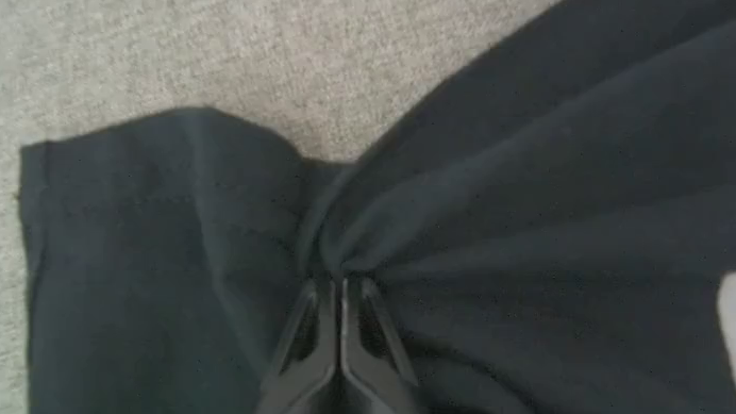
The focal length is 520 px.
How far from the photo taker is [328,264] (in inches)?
4.16

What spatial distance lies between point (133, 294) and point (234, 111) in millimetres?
46

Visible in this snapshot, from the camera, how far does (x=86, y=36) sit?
0.13 m

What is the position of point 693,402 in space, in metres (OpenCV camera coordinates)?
(0.060, 0.036, 0.097)

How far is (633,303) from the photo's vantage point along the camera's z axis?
0.333ft

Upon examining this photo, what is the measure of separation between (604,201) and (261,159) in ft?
0.23

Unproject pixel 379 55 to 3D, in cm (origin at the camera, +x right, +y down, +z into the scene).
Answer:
(0.2, -3.4, 11.8)

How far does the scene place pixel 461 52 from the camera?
0.377ft

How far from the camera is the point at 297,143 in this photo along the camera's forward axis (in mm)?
116

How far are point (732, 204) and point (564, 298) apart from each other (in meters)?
0.04

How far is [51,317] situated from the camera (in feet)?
0.37

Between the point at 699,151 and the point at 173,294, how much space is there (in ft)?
0.36

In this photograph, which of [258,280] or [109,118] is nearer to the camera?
[258,280]

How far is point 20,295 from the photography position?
0.12m

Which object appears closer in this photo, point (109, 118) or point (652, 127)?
point (652, 127)

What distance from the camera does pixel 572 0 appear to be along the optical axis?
4.47 inches

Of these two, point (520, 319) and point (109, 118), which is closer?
point (520, 319)

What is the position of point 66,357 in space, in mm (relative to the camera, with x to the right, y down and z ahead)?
(-64, 32, 110)

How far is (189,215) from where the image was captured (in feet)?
0.38

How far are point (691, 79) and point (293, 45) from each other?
84 millimetres

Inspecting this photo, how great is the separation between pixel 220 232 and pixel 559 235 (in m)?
0.07
